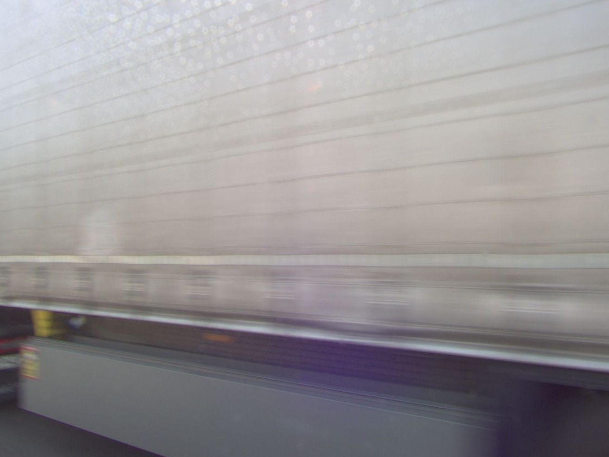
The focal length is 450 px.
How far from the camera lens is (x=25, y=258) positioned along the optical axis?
352cm

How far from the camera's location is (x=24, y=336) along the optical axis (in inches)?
168

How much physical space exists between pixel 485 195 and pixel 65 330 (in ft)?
12.1

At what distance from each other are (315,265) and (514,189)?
34.3 inches

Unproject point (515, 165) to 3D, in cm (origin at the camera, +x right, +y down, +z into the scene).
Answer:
(80, -23, 173)

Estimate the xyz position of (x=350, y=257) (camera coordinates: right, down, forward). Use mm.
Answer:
(206, 125, 2004)

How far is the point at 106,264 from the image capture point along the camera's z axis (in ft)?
9.87

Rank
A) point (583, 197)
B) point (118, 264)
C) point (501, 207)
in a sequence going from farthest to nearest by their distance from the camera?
1. point (118, 264)
2. point (501, 207)
3. point (583, 197)

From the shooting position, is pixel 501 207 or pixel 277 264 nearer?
pixel 501 207

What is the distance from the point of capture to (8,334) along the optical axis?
166 inches

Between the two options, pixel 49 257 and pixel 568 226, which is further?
pixel 49 257

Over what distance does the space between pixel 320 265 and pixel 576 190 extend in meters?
1.03

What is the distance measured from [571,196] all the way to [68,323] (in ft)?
12.8

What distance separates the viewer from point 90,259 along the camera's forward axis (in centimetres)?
311

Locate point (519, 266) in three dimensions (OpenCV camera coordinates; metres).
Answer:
(0.82, 0.14, 1.72)

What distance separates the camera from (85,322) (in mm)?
3993

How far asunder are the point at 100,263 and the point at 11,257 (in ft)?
3.78

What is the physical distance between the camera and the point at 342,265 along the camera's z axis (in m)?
2.03

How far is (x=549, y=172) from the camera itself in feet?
5.45

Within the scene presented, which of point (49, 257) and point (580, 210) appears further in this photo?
point (49, 257)

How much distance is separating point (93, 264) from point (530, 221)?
2.68 m

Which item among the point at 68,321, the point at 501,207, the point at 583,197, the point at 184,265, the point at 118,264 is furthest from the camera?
the point at 68,321

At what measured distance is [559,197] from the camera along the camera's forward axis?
5.35ft
